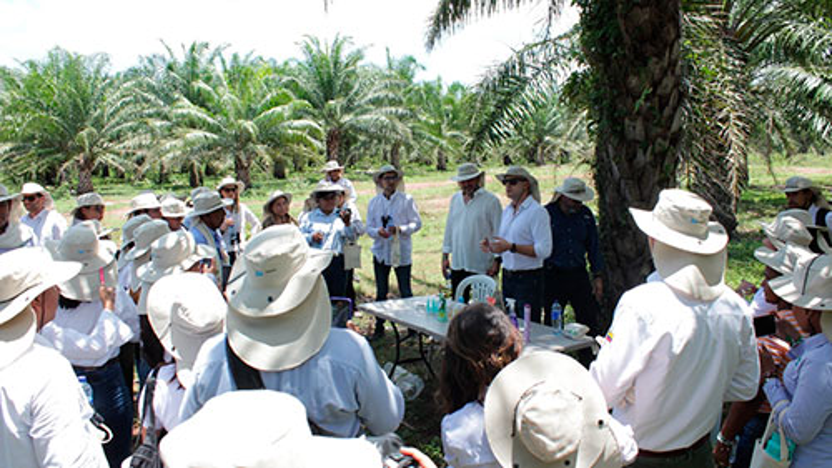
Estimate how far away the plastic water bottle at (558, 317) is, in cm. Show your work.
Edges: (557, 302), (557, 332)
Physical size ≈ 25.0 cm
Size in pixels = 332 - 302 = 30 px
Focal length ≈ 570 px
Distance = focal length · physical size / size in pixels = 570 · 25.0 / 30 = 475.0 cm
